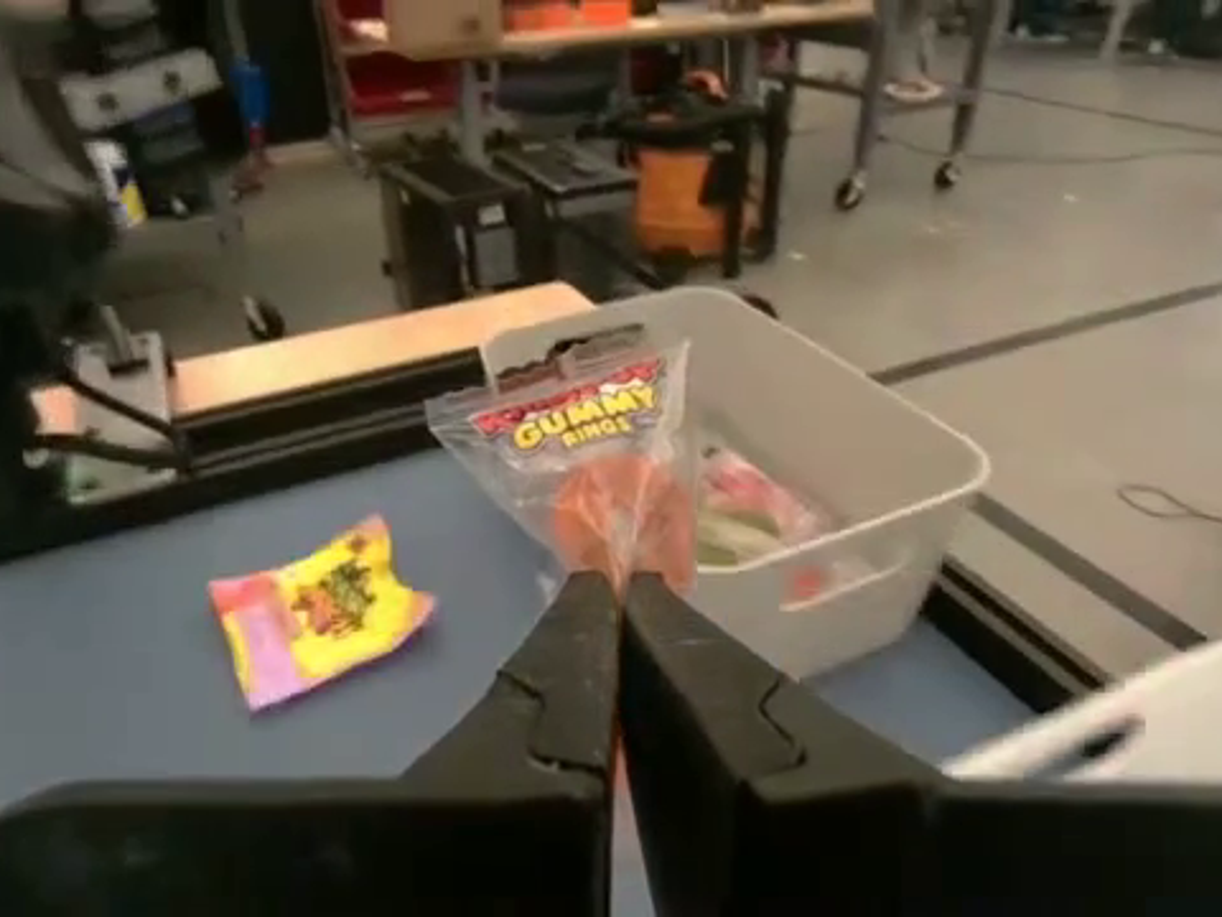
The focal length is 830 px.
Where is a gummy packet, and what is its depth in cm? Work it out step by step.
Pixel: (316, 615)
Edges: (230, 648), (398, 580)
Apparent span = sqrt((398 - 230)^2 + (648 - 580)^2) = 181 px
Real span ≈ 7.2 cm
Depth = focal length * real span / apparent span = 830 * 7.2 / 181 = 33.0 cm
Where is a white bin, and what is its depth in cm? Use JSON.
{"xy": [808, 419], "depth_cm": 38.6}
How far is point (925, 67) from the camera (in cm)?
349.8
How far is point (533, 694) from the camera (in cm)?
7.0
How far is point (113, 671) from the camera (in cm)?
33.3
